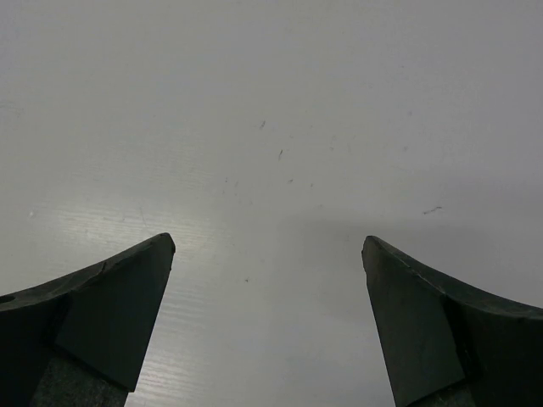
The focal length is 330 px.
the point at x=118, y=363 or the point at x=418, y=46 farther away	the point at x=418, y=46
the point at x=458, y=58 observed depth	35 cm
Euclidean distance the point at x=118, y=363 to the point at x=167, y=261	5 cm
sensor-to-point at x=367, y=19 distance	37 cm
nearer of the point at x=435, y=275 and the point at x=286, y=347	the point at x=435, y=275
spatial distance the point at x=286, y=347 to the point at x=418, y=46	33 cm
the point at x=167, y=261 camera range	15 cm
